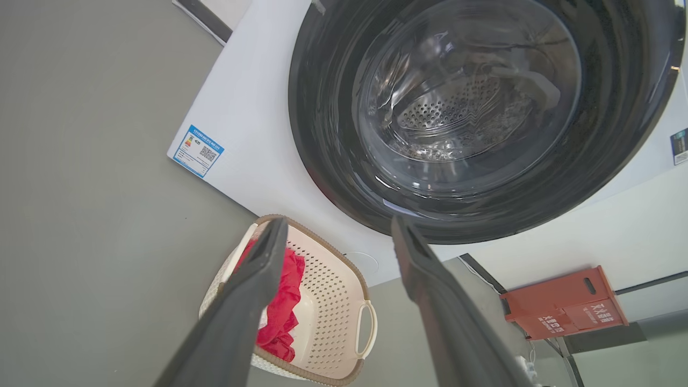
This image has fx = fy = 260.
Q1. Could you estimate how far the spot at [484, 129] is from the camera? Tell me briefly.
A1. Around 45 centimetres.

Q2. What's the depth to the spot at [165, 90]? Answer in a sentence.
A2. The depth is 61 centimetres.

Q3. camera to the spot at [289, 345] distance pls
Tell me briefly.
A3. Estimated at 50 centimetres.

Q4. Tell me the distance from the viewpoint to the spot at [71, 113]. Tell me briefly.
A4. 44 centimetres or so.

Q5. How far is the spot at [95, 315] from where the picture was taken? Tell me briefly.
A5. 36 centimetres.

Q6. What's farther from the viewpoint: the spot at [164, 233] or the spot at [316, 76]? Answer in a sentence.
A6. The farther one is the spot at [164, 233].

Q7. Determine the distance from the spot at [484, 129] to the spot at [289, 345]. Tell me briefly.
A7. Close to 53 centimetres.

